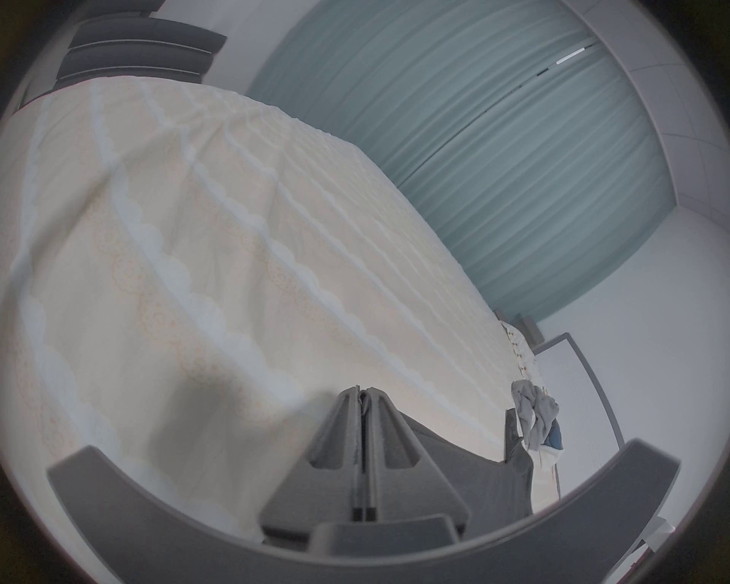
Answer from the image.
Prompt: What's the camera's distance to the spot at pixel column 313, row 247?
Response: About 18.0 cm.

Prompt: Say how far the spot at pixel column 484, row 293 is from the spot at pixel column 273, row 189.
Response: About 171.0 cm.

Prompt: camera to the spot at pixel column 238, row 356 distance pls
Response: About 8.8 cm.

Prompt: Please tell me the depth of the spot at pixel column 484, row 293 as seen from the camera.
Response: About 148.6 cm.

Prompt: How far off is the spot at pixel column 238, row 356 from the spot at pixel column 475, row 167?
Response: About 152.3 cm.

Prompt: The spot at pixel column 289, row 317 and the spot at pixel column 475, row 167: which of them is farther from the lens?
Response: The spot at pixel column 475, row 167.

